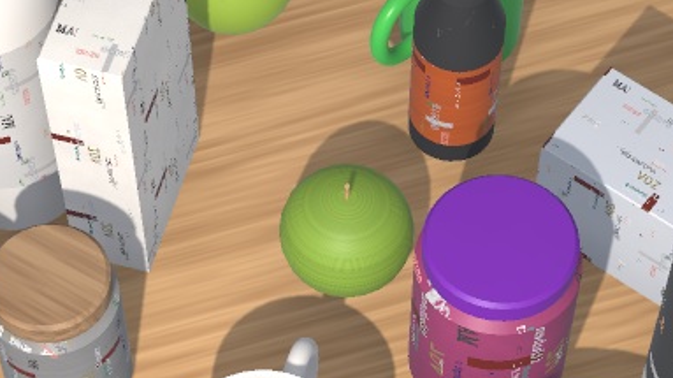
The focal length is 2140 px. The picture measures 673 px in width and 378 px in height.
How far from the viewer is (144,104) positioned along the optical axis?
3.325 feet

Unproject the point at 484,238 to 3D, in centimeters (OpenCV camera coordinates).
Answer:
(6.7, 2.2, 97.7)

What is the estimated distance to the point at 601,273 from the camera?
1.104 meters

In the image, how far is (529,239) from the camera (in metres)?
0.976

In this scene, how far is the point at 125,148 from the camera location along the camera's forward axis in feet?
3.309

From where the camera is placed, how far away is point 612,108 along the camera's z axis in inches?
42.14

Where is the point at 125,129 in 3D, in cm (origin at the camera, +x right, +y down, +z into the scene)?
(-9.8, -2.8, 99.4)

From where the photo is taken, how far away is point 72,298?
3.213 feet

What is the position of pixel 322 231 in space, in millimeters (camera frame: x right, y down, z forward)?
(-7, 21, 1050)

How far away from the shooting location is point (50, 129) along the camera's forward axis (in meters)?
1.060

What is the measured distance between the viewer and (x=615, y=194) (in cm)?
104.5

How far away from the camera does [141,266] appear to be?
1.100 metres
